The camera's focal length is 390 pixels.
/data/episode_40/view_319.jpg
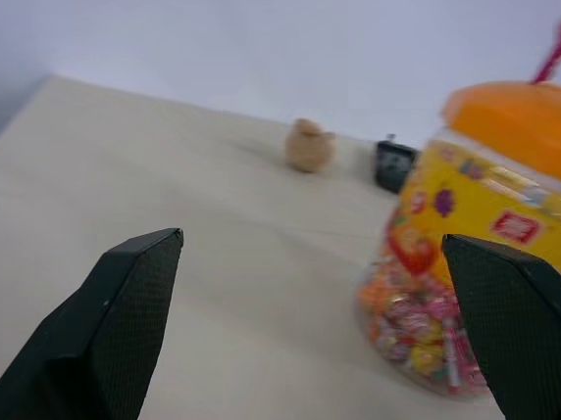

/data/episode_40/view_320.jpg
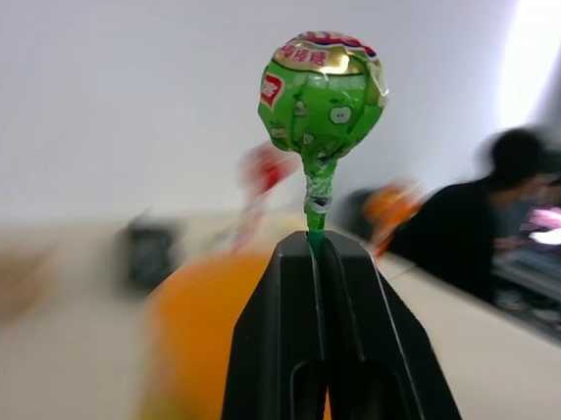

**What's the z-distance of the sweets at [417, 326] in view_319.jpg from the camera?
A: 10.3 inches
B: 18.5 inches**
A: 10.3 inches

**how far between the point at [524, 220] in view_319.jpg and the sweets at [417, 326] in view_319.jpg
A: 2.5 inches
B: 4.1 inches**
B: 4.1 inches

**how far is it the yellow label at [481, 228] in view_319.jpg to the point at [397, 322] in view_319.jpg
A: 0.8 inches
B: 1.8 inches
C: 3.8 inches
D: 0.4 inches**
C: 3.8 inches

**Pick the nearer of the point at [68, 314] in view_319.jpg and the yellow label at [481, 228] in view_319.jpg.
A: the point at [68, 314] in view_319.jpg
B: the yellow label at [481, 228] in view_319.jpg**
A: the point at [68, 314] in view_319.jpg

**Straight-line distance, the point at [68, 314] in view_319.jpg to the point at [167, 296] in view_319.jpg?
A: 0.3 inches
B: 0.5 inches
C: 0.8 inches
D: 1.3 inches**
D: 1.3 inches

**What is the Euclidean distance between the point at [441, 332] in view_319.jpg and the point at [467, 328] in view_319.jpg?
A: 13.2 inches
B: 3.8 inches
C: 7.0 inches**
C: 7.0 inches

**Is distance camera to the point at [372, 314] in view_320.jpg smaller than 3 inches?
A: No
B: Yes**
B: Yes

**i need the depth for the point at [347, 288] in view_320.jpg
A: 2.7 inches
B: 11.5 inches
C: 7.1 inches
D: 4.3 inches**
A: 2.7 inches

